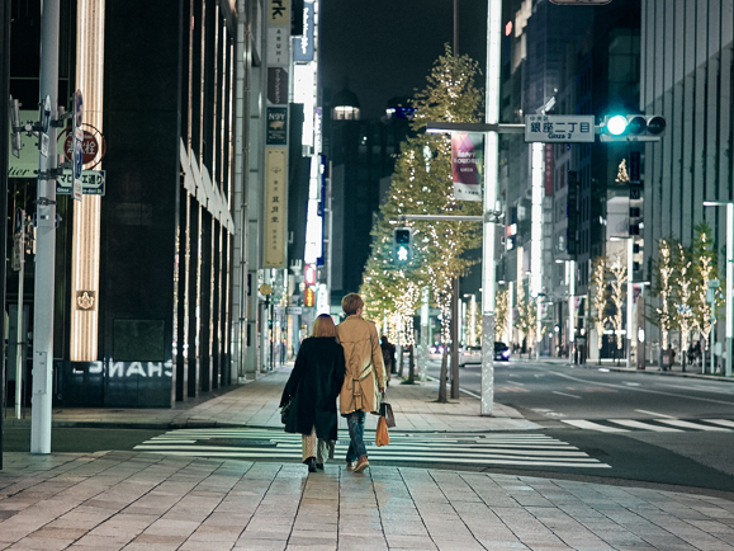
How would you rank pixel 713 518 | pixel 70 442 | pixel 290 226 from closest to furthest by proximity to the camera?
pixel 713 518, pixel 70 442, pixel 290 226

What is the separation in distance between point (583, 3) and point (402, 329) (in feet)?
180

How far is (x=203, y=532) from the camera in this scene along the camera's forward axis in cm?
861

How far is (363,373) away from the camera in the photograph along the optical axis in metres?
13.6

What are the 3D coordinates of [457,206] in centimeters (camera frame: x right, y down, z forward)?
(289, -222, 3911)

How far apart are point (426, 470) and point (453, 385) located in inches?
709

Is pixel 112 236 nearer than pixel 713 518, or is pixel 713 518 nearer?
pixel 713 518

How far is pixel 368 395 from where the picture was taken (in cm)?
1362

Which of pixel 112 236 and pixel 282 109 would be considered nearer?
pixel 112 236

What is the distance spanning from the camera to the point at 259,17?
51.4 m

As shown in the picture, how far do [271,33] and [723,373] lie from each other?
31.0 metres

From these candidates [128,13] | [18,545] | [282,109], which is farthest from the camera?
[282,109]

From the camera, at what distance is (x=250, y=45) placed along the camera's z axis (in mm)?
47035

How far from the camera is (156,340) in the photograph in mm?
23336

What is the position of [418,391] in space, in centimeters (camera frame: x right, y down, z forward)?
(160, 359, 3724)

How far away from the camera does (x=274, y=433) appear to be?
19.1 metres

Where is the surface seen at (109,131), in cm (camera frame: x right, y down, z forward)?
(-507, -283, 2359)

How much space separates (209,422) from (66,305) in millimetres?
4674

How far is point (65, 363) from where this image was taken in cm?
2315

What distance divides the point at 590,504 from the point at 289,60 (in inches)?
1665

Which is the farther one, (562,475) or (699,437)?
(699,437)

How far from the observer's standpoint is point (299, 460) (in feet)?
48.7

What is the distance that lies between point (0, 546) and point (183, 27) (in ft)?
58.9
